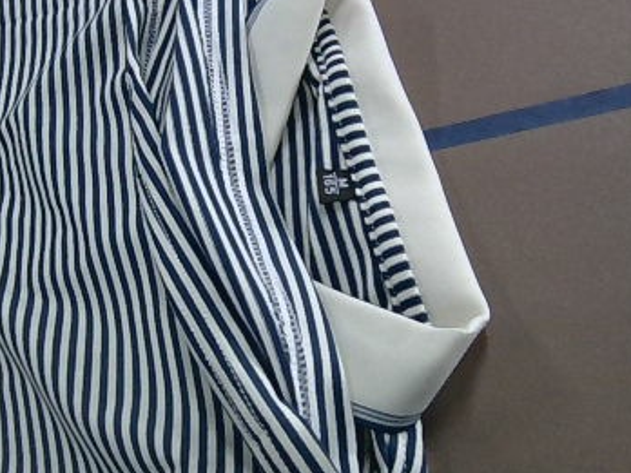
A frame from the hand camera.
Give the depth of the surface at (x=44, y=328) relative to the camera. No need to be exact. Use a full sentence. In camera coordinates, the surface at (x=44, y=328) has a depth of 34 centimeters.
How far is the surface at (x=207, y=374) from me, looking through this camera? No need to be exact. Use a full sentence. From the lens, the surface at (x=207, y=374) is about 29 centimeters away.
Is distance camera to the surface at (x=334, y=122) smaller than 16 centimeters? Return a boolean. false
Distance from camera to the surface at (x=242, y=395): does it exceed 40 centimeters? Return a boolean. false
